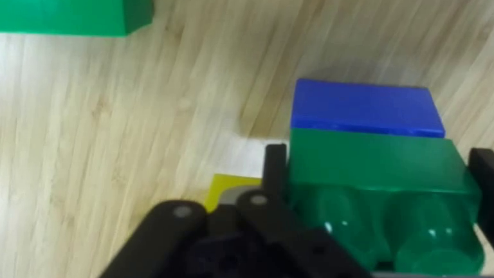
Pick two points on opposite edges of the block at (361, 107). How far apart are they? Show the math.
Real size ≈ 6.1 cm
Endpoints: (293, 103), (437, 112)
Size in pixels = sqrt((437 - 293)^2 + (112 - 103)^2) = 144 px
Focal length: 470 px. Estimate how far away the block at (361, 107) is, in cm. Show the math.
Depth = focal length * real size / size in pixels = 470 * 6.1 / 144 = 19.9 cm
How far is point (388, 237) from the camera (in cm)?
14.9
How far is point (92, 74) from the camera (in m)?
0.227
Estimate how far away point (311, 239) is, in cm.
9.8
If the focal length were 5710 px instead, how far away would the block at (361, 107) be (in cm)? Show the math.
Depth = focal length * real size / size in pixels = 5710 * 6.1 / 144 = 241.9 cm
